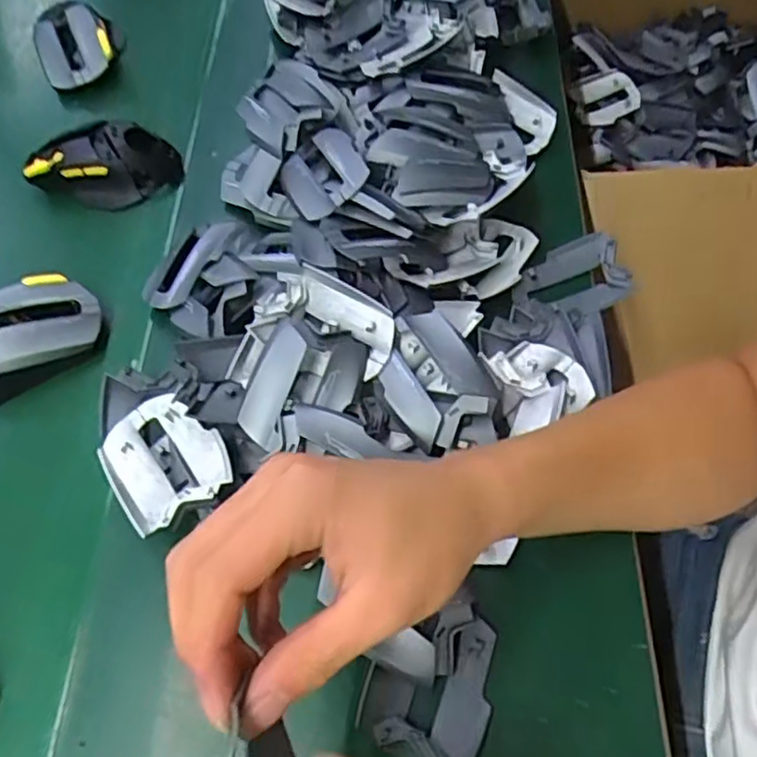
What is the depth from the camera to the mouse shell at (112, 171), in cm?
52.6
